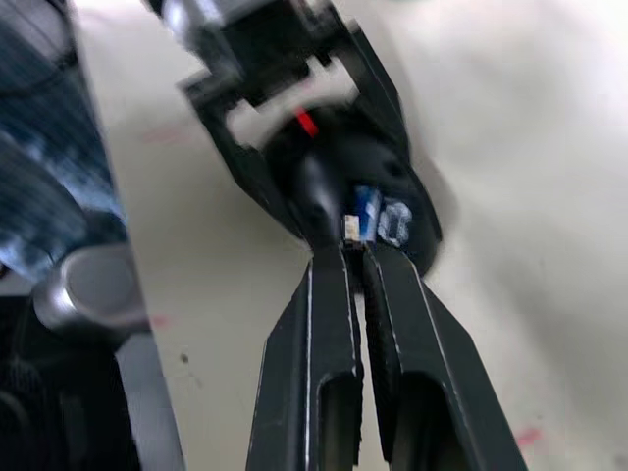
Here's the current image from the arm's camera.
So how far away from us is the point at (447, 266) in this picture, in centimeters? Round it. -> It's about 18cm away.
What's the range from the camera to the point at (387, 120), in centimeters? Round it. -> Its depth is about 18cm.
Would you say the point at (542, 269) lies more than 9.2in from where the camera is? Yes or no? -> no
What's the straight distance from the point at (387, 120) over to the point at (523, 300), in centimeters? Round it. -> 10cm or so.
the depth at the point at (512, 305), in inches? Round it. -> 6in from the camera.
